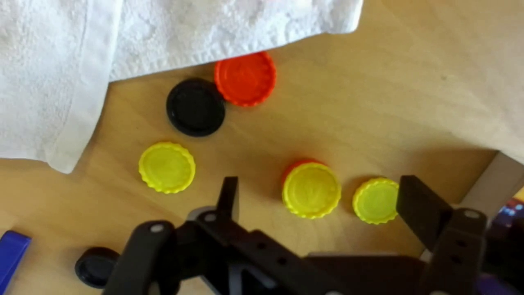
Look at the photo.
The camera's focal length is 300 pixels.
In this photo, of the white towel at (71, 49) and the yellow disc at (166, 163), the more distant one is the yellow disc.
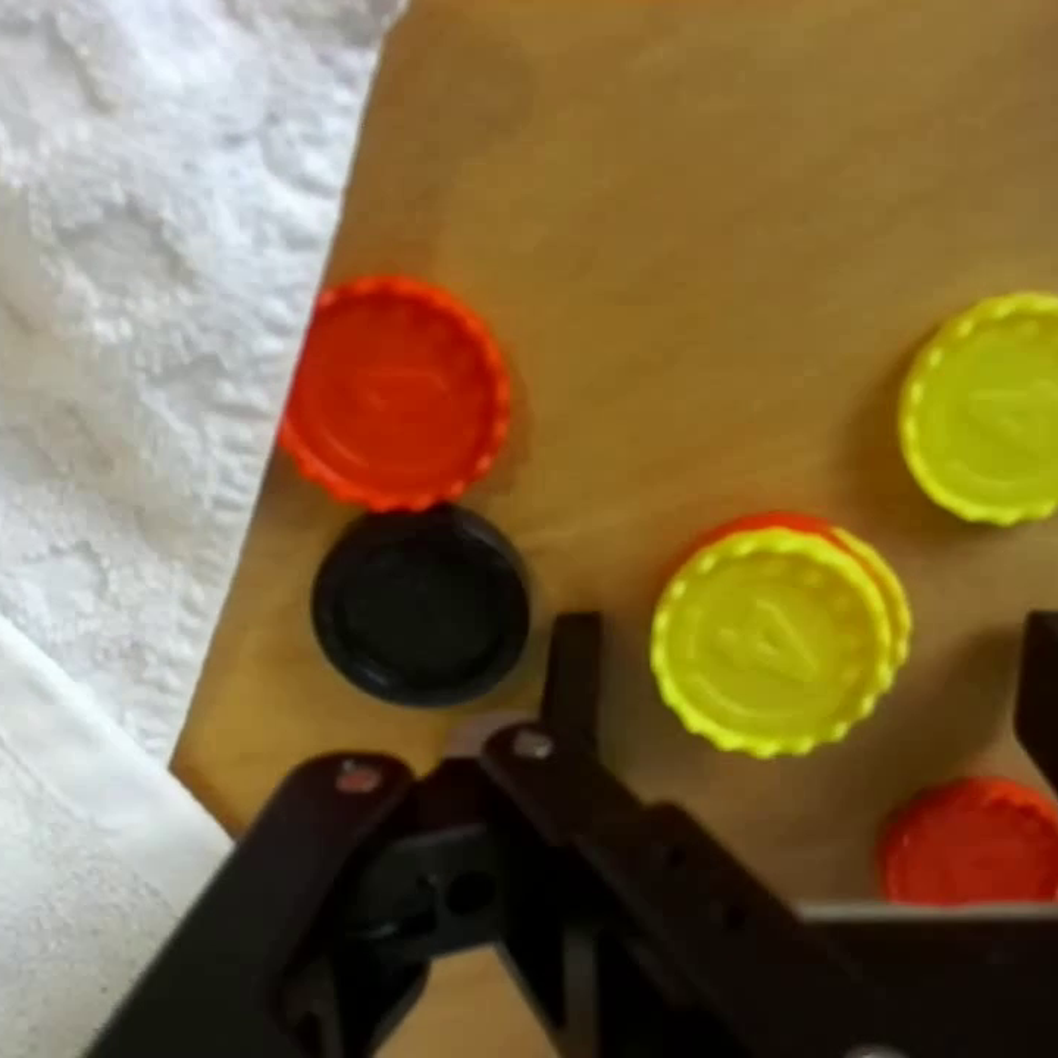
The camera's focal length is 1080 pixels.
In this photo, of the white cloth at (11, 185) and the round yellow plastic disc at (1017, 387), the more distant one is the round yellow plastic disc.
